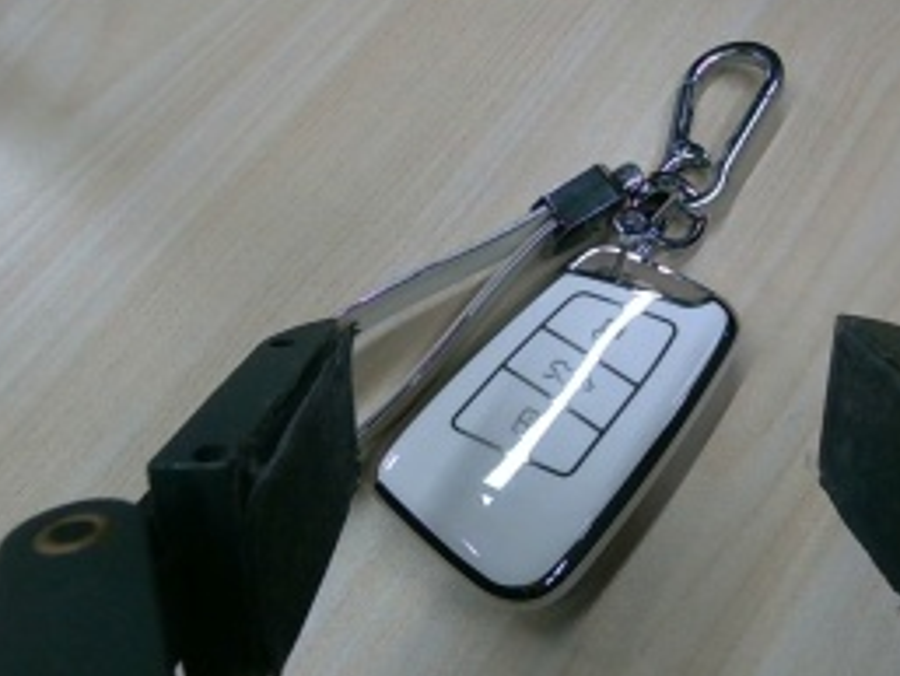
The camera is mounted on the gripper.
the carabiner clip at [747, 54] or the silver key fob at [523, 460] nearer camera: The silver key fob.
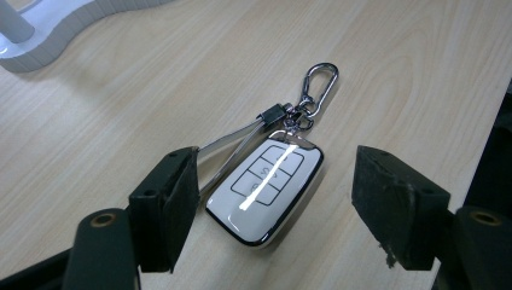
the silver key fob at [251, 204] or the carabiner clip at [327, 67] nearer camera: The silver key fob.
